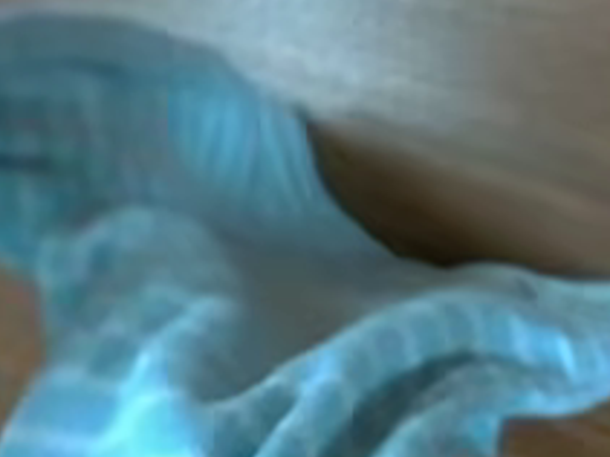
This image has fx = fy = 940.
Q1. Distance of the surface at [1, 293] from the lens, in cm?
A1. 40.9 cm.

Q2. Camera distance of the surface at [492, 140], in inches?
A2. 12.1 in.

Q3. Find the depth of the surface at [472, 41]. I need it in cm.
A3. 31.2 cm.

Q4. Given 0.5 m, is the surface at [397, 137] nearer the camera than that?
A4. Yes.

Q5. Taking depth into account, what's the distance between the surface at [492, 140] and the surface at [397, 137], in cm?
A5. 3.4 cm.

